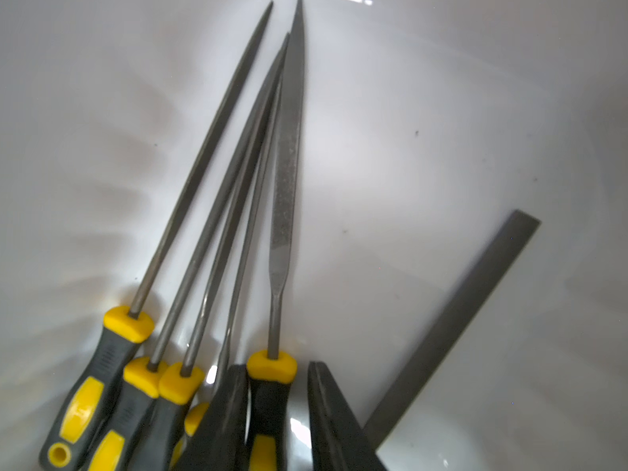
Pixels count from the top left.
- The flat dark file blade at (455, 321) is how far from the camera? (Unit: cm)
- 8.8 cm.
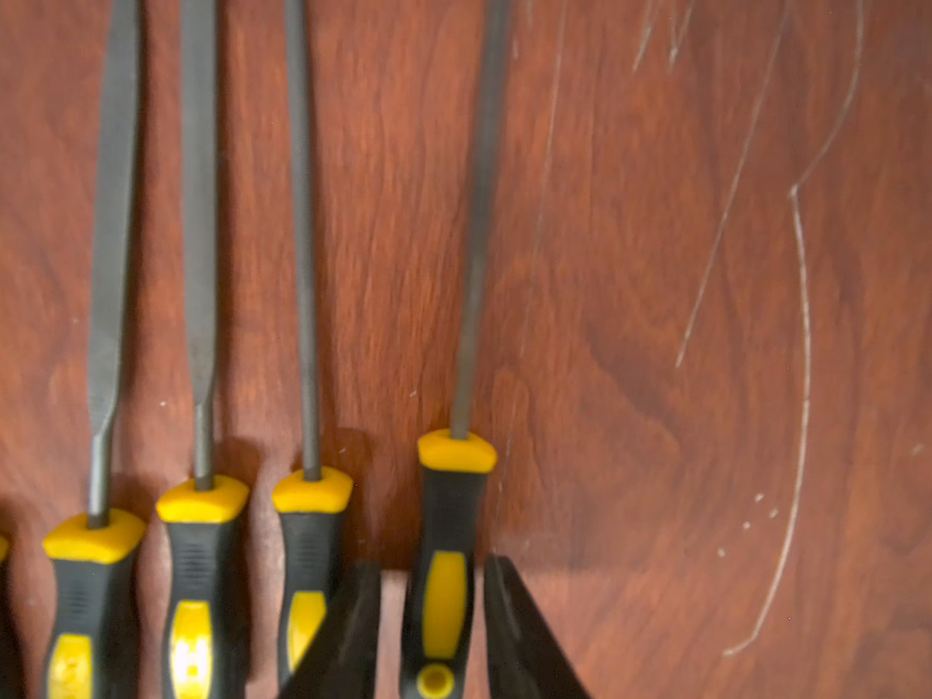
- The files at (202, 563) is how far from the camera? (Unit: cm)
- 8.9 cm.
